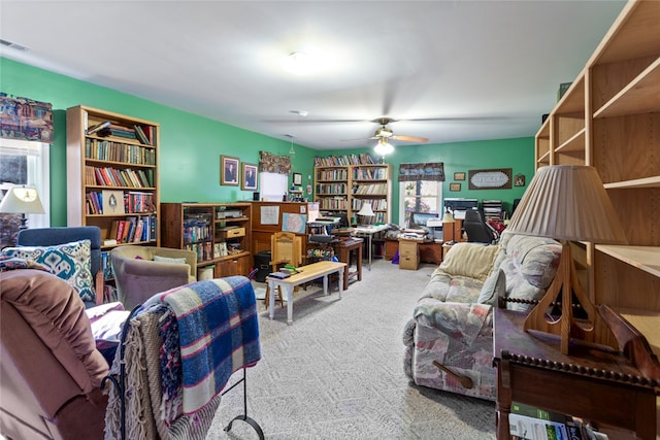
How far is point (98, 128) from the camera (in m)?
3.074
